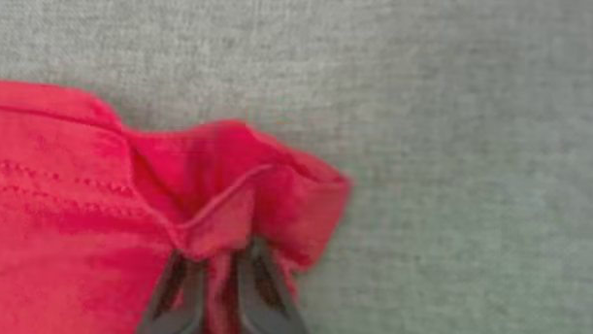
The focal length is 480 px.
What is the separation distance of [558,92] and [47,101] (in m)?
0.109

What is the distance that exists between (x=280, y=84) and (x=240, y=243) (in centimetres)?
3.6

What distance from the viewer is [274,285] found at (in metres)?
0.083

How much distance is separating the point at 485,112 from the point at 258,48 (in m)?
0.048

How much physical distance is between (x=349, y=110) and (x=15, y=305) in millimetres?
85

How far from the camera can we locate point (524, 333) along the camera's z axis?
0.311 ft

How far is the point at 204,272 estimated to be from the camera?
0.087 meters

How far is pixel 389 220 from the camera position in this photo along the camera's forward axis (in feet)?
0.324

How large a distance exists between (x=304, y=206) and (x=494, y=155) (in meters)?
0.039

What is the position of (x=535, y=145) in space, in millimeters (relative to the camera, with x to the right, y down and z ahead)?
(46, -4, 103)

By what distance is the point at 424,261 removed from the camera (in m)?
0.097

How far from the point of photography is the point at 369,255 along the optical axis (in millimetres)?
97

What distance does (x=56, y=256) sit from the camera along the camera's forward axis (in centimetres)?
9.7

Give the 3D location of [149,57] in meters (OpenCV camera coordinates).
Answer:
(-0.033, -0.025, 0.107)

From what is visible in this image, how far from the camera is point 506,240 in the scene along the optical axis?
0.323 feet

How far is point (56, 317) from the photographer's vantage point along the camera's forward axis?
94mm

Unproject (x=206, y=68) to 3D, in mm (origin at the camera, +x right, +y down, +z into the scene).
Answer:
(-20, -22, 106)
